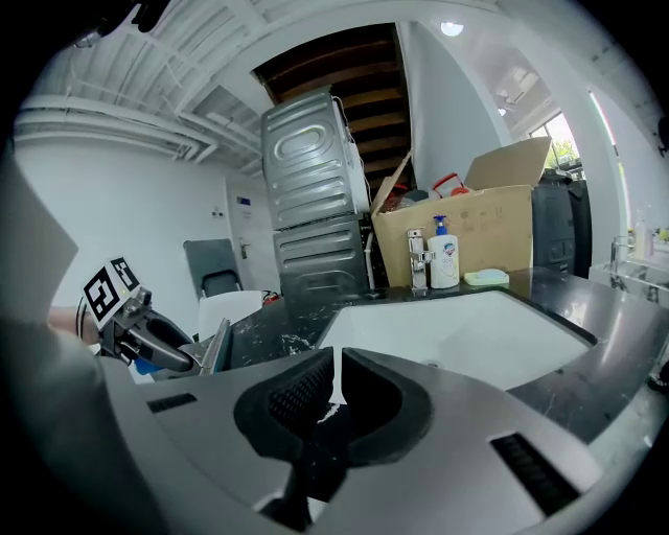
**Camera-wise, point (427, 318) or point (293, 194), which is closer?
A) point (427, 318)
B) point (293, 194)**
A) point (427, 318)

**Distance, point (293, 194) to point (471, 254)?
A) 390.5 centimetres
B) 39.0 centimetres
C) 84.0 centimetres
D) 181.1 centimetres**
C) 84.0 centimetres

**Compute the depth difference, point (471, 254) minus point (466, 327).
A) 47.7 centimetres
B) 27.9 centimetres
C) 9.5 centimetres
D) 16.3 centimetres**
D) 16.3 centimetres

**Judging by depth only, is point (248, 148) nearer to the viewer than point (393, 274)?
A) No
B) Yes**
A) No

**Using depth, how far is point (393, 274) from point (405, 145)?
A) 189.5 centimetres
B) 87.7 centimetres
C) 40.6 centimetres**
A) 189.5 centimetres

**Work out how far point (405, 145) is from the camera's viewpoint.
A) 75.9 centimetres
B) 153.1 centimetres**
B) 153.1 centimetres

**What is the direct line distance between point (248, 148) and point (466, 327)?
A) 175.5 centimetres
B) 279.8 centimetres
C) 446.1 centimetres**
B) 279.8 centimetres

